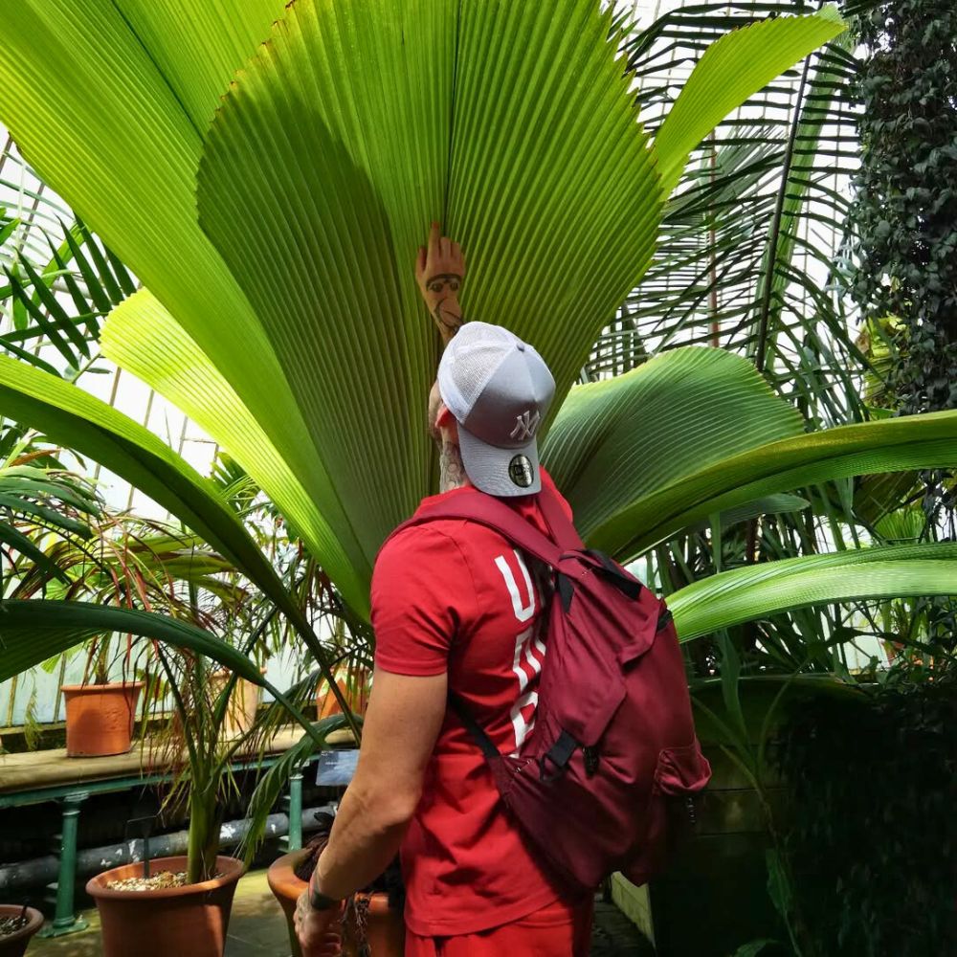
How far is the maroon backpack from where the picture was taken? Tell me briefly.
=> 5.5 ft.
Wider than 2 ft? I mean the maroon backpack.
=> no
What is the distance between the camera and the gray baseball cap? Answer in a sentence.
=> The camera is 6.0 ft from the gray baseball cap.
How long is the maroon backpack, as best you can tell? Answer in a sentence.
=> My estimate is 1.6 ft.
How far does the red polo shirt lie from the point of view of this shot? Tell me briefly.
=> Approximately 5.8 ft.
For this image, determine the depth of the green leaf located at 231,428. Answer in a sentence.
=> The depth is 9.3 ft.
